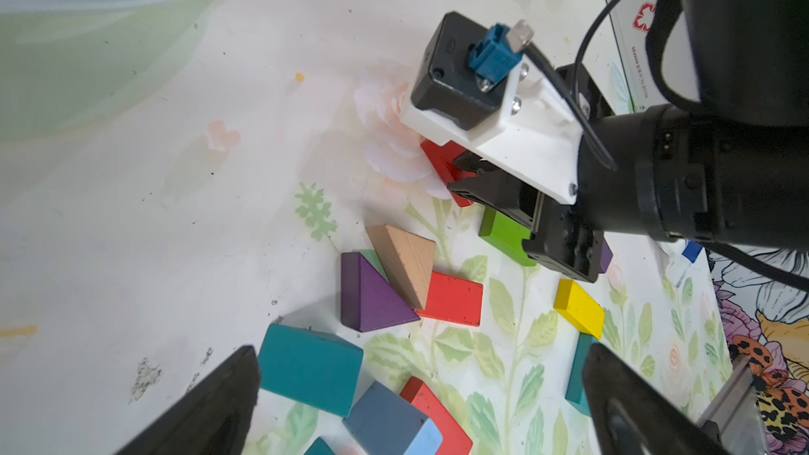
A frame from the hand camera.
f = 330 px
If the end effector travels 36 mm straight along where it's pointed, does it stop short of the purple triangle at 374,307? (yes/no)

Yes

The tan triangle at 404,250 — how far ahead of the fingertips along the approach axis, in mm? Number only.

106

How far do I need to slide sideways to line up with the tan triangle at 404,250, in mm? Number only. Positive means right.

-13

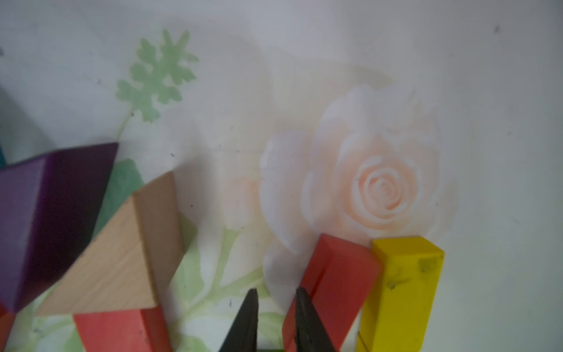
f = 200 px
How far do I need to slide sideways to line up with the red block at 343,270, in mm? Number only. Use signs: + is right.

30

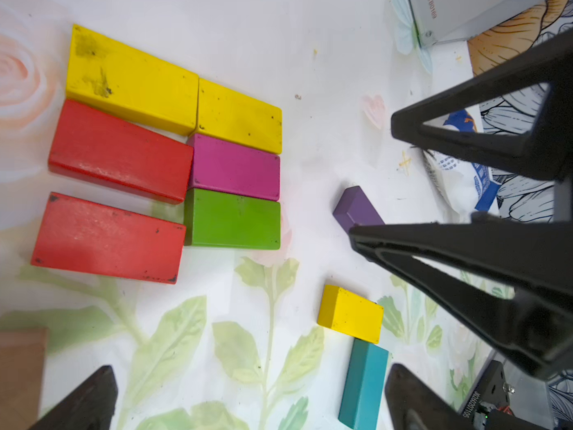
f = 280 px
How far do I need to slide sideways to line up with the rectangle at 92,238, in mm? Number only. Positive means right.

-72

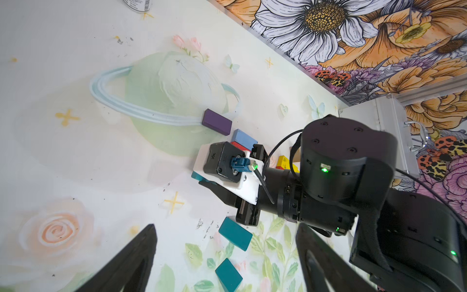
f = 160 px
How far do I need to slide sideways to line up with the teal block at 239,236, in mm? Number only. Count right as positive.

19

